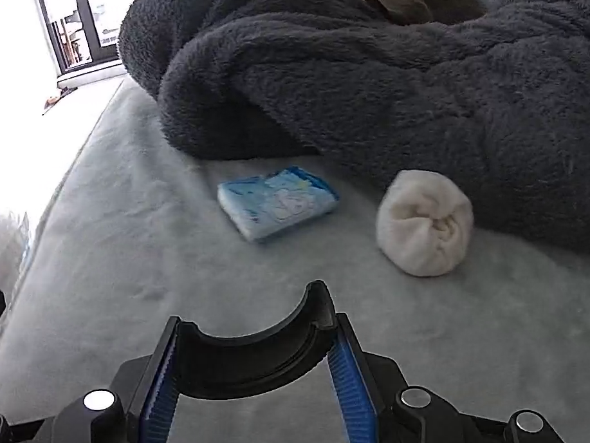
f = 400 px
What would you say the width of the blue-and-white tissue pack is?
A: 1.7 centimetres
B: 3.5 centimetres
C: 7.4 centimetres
C
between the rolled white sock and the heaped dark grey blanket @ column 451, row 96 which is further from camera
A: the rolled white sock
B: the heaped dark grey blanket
B
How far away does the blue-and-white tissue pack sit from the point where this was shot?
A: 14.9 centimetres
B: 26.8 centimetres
B
